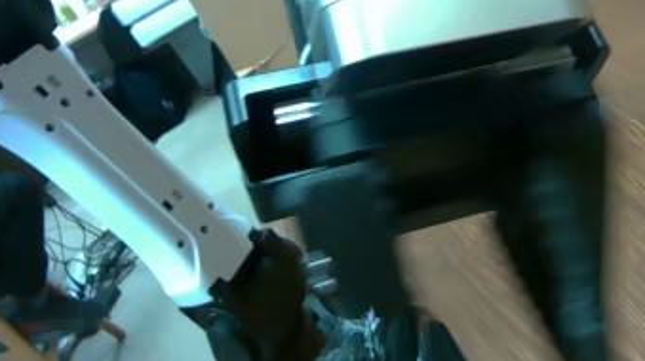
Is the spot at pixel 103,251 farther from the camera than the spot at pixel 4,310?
yes
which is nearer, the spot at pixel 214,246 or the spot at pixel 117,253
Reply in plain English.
Comparing the spot at pixel 214,246 and the spot at pixel 117,253, the smaller distance from the camera belongs to the spot at pixel 214,246.
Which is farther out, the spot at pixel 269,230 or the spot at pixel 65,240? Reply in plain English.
When the spot at pixel 269,230 and the spot at pixel 65,240 are compared by camera distance, the farther is the spot at pixel 65,240.
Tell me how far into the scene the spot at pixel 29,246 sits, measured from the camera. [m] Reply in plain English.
The distance between the lens and the spot at pixel 29,246 is 1.68 meters.
